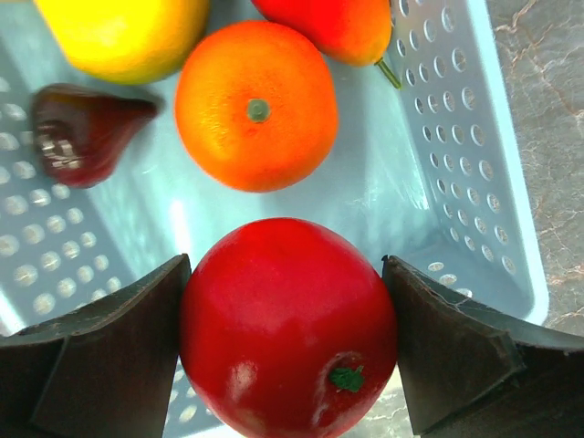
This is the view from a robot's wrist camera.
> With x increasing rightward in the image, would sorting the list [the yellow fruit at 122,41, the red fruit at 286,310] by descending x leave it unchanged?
no
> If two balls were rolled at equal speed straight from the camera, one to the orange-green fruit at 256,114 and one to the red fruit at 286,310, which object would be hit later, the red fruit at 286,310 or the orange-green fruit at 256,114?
the orange-green fruit
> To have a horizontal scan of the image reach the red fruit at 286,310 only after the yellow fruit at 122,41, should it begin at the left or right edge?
left
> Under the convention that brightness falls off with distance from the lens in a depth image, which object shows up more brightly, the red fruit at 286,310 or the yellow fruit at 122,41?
the red fruit
